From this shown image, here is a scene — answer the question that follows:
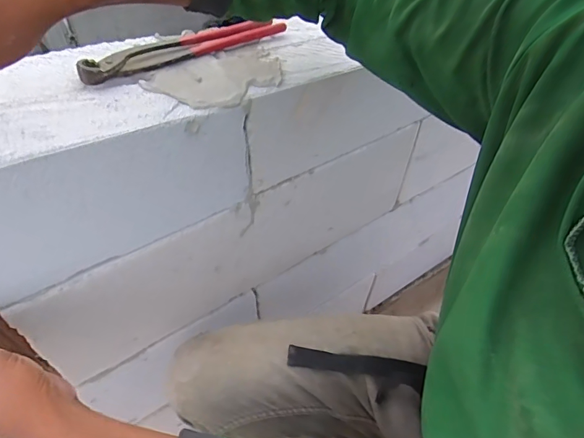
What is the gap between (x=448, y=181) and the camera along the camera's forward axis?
0.832 m

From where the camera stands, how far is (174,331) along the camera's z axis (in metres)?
0.601

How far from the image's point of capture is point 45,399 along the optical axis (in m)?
0.325

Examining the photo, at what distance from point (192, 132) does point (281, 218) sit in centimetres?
20.8

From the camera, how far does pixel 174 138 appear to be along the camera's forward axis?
39.1cm

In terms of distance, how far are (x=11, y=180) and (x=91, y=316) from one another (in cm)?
21.5

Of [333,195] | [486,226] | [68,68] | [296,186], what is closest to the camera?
[486,226]

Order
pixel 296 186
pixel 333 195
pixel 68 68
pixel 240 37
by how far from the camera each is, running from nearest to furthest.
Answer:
pixel 68 68 < pixel 240 37 < pixel 296 186 < pixel 333 195

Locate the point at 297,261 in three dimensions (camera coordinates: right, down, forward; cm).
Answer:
(0.9, 7.0, 68.8)

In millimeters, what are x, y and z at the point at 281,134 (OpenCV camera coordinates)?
(-12, -99, 482)

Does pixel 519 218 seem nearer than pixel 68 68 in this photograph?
Yes

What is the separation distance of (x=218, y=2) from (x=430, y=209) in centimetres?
66.8

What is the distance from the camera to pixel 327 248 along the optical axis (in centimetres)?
72.3

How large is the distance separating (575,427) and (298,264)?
50.5 cm

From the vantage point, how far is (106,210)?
1.315ft

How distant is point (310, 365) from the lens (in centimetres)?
49.7

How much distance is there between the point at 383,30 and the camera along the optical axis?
337 mm

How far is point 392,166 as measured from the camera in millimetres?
681

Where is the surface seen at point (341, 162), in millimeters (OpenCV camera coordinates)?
(69, -79, 581)

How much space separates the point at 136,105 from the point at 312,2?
0.610ft

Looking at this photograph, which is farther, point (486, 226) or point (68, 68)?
point (68, 68)

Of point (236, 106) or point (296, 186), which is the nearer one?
point (236, 106)

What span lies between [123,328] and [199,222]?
0.182 m
